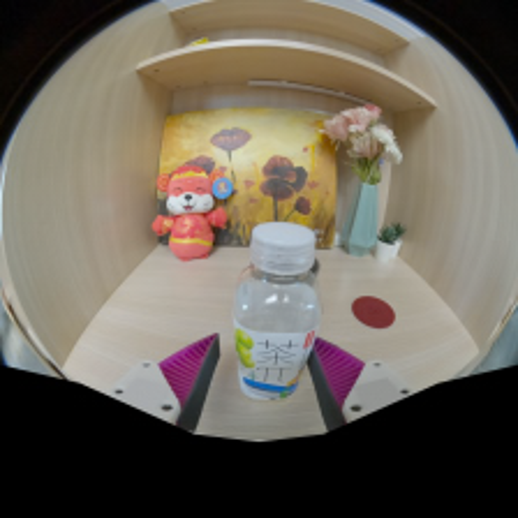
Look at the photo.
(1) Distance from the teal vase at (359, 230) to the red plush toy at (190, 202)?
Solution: 41.9 cm.
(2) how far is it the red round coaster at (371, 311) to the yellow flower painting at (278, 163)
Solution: 41.2 cm.
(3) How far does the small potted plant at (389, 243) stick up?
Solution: 9.9 cm.
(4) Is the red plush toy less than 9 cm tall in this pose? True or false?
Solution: False.
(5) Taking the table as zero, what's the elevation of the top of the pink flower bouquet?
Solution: 38.6 cm.
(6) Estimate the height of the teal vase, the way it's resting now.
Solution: 19.1 cm.
